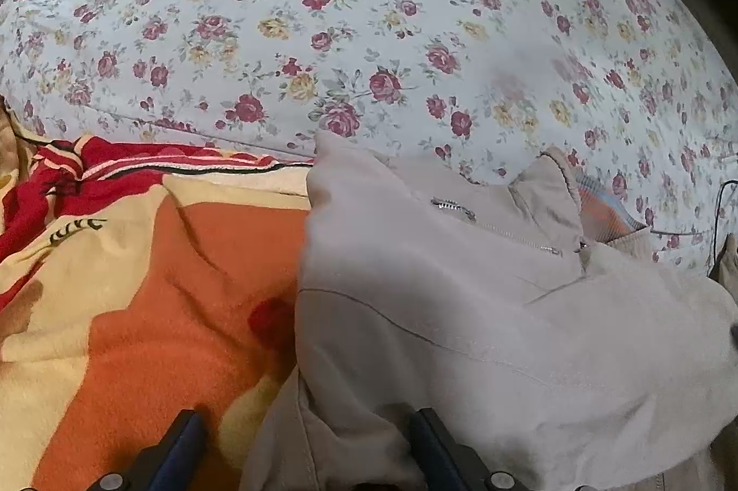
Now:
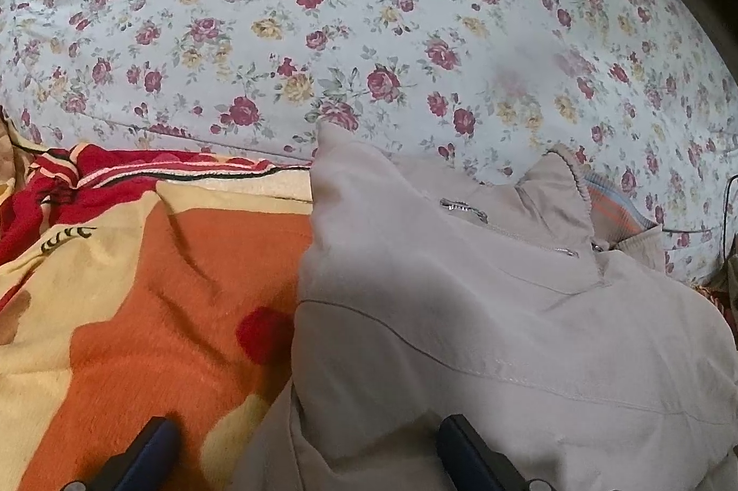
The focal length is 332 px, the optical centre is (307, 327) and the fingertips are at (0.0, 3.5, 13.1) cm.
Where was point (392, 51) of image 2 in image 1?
[395, 54]
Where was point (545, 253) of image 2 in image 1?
[531, 251]
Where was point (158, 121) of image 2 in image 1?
[163, 115]
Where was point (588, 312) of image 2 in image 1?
[571, 305]
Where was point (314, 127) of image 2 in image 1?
[317, 126]
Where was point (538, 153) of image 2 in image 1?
[532, 155]
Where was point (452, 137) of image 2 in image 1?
[449, 138]
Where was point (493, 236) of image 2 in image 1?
[481, 233]
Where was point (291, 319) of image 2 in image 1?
[293, 307]
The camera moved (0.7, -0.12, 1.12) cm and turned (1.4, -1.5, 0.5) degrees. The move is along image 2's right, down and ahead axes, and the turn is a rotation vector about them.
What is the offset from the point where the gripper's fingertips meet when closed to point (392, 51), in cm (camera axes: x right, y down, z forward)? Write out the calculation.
In image 1: (395, 54)
Lens distortion: significant, but it mostly cancels in the depth
Corrected for the turn = (395, 54) rotated by (-1.4, 1.5, -0.5) degrees = (400, 65)
Parallax in y = 65 - 51 = 14 px
Pixels from centre = 65 - 327 = -262 px
Depth = (focal length * move down - pixels from centre * move ahead) / parallax = (332 * (-0.12) - (-262) * 1.12) / 14 = (-39.84 - (-293.44)) / 14 = 253.6 / 14 = 18.1 cm
Right of the camera: about 6.5 cm
Down from the camera: about -21.0 cm
Offset = (right, down, depth) - fingertips = (6.5, -21.0, 18.1) - (0.0, 3.5, 13.1) = (6.5, -24.5, 5.0) cm
Is that point where the fingertips would close? no
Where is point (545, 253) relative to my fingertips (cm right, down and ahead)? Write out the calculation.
In image 1: (531, 251)
Lens distortion: too large to triangulate
Depth: about 16.2 cm
Right of the camera: about 14.6 cm
Down from the camera: about -4.5 cm
Offset = (right, down, depth) - fingertips = (14.6, -4.5, 16.2) - (0.0, 3.5, 13.1) = (14.6, -8.0, 3.1) cm
Is that point where the fingertips would close? no
